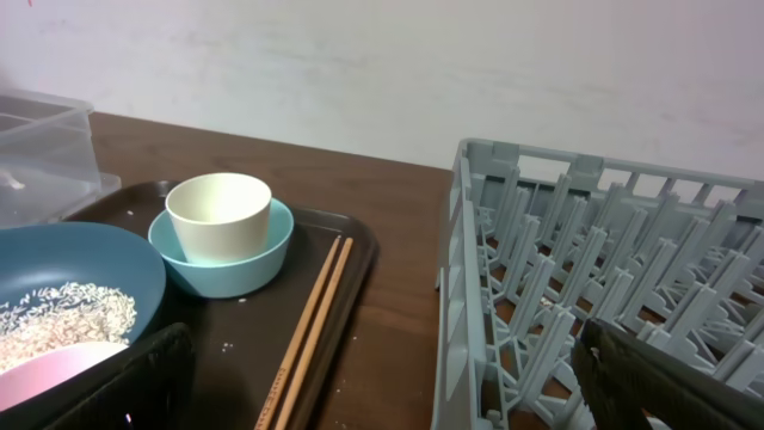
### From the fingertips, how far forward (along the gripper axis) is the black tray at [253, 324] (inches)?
6.6in

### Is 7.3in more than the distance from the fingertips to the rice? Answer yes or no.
no

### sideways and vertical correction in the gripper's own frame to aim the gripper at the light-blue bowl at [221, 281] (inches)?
left: 5.0in, down: 4.2in

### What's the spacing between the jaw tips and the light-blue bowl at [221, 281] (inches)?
9.8in

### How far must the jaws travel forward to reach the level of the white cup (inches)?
9.2in

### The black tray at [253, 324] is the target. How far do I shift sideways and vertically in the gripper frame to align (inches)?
left: 3.9in, down: 5.3in

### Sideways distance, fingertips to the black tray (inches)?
left: 3.9in

